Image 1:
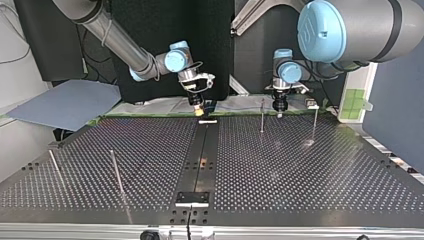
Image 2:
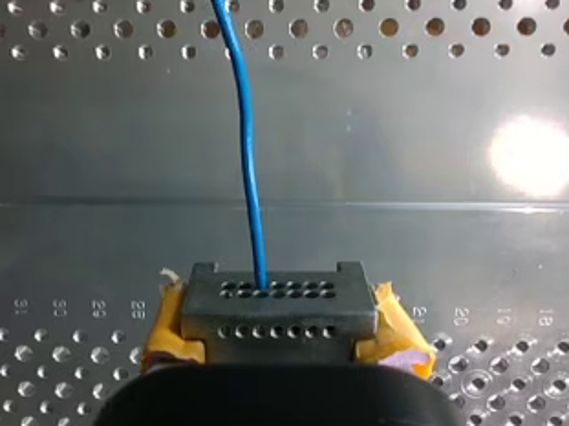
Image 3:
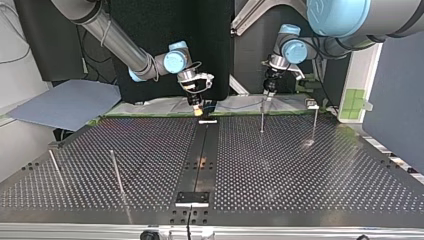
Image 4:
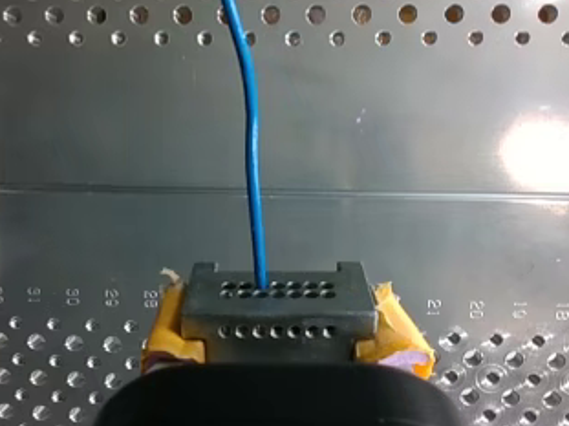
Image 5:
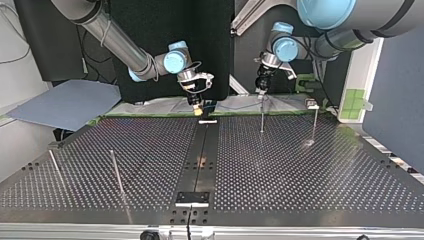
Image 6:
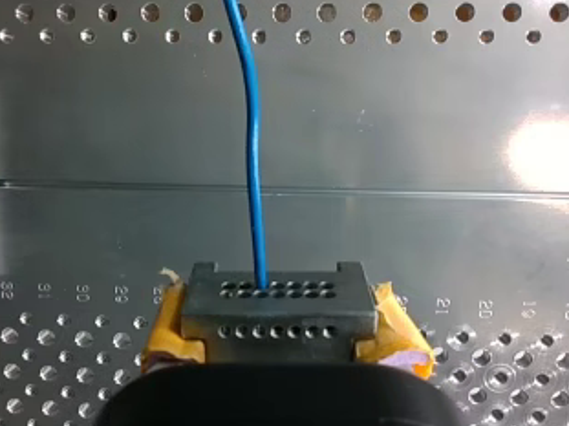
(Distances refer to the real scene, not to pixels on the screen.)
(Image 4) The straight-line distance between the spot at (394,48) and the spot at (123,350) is 19.7 centimeters.
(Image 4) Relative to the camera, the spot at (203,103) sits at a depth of 25.7 centimeters.
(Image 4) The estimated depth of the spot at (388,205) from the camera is 26.2 centimeters.
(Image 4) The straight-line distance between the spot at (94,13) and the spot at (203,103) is 6.4 centimeters.
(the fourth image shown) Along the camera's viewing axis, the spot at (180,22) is 25.2 centimeters out.
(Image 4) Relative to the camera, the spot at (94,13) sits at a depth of 25.3 centimeters.
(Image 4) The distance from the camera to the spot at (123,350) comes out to 27.9 centimeters.
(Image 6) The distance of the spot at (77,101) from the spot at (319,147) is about 11.7 centimeters.
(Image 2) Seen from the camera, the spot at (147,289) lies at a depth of 27.3 centimeters.
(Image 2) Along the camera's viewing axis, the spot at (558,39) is 24.9 centimeters out.
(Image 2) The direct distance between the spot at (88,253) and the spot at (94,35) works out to 10.3 centimeters.
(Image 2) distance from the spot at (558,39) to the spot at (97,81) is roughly 20.8 centimeters
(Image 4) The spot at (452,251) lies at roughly 26.4 centimeters from the camera.
